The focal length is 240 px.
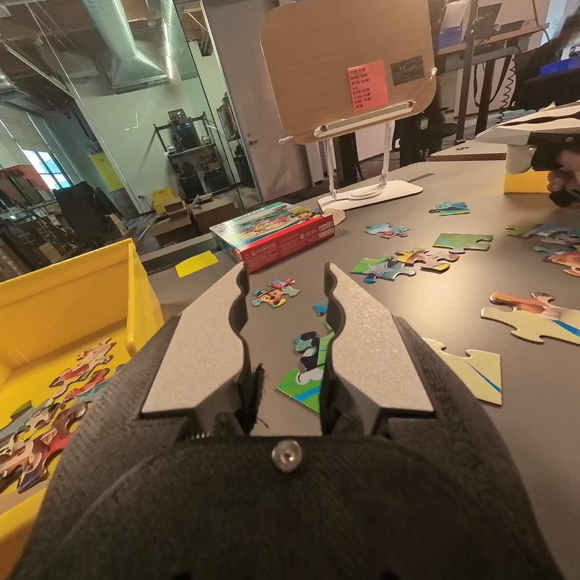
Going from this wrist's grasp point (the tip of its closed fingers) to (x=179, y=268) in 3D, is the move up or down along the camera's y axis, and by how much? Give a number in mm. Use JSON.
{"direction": "up", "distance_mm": 27}

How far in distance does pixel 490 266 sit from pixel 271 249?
28.6cm

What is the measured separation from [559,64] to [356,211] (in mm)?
4317

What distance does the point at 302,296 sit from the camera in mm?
306

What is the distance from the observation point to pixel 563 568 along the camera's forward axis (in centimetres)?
9.9

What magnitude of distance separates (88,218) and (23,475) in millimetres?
3806

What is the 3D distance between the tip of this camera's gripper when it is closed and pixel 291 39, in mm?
566

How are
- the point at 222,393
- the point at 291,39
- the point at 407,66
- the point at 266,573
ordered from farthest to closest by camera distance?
the point at 407,66 > the point at 291,39 > the point at 222,393 > the point at 266,573

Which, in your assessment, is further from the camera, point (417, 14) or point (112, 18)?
point (112, 18)

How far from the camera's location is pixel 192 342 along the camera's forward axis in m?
0.082

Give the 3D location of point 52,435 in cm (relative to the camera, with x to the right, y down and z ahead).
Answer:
(-19.9, 12.2, 20.4)

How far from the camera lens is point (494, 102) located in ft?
11.989

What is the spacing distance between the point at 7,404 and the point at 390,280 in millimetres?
439

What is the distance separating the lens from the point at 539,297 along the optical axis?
0.711ft

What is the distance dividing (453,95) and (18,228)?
5787 mm

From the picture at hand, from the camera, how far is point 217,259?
0.481 m

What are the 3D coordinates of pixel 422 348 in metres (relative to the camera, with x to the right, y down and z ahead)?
(0.044, 0.019, 0.080)

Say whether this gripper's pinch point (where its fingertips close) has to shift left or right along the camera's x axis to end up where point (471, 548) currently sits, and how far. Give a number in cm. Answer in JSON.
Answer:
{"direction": "right", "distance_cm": 2.9}

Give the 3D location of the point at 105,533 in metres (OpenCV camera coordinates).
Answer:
(-0.031, 0.040, 0.040)

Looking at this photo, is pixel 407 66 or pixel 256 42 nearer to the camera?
pixel 407 66

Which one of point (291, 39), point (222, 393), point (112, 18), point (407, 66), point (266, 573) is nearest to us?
point (266, 573)

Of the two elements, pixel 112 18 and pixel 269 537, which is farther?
pixel 112 18

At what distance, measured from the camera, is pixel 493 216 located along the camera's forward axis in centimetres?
36.5

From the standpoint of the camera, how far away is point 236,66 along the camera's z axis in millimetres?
3304

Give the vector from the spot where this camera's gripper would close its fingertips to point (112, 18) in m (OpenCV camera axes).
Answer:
(-2.312, -3.520, 3.017)

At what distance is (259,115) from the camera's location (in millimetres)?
3622

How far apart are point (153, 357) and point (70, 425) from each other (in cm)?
22.2
